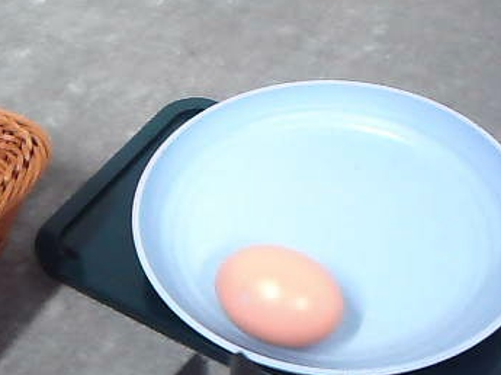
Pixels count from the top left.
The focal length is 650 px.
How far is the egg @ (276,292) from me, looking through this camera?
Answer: The camera is 11.0 in from the egg @ (276,292).
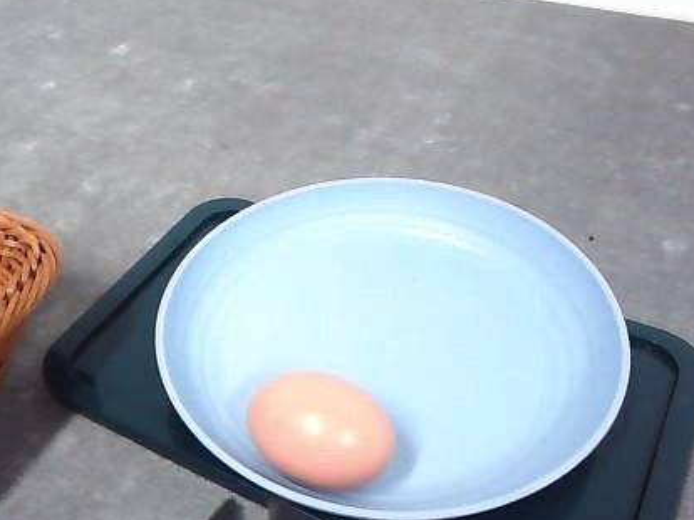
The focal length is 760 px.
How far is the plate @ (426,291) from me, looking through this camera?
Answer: The camera is 14.5 in from the plate @ (426,291).
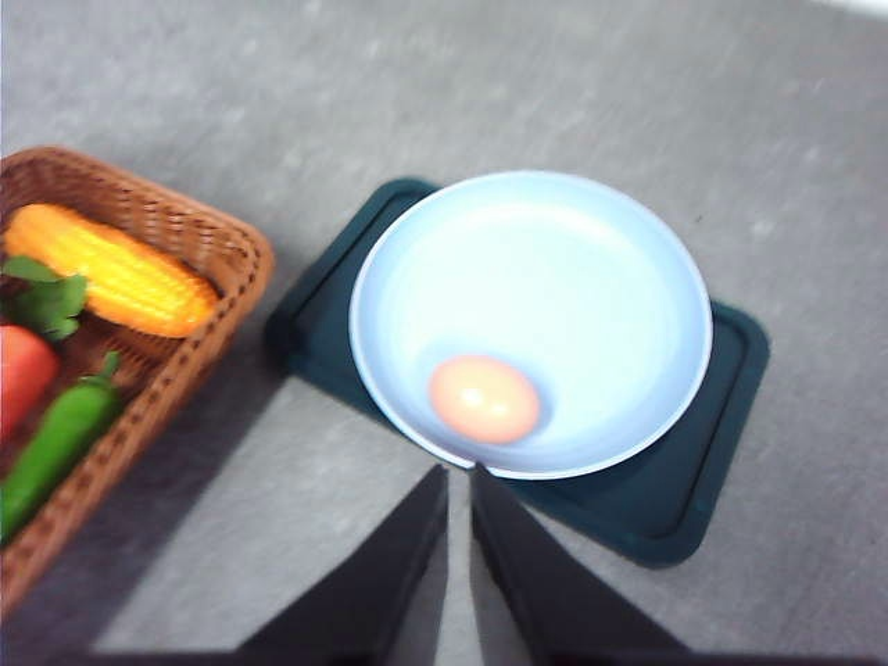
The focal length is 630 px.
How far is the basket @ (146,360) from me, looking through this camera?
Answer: The camera is 13.9 in from the basket @ (146,360).
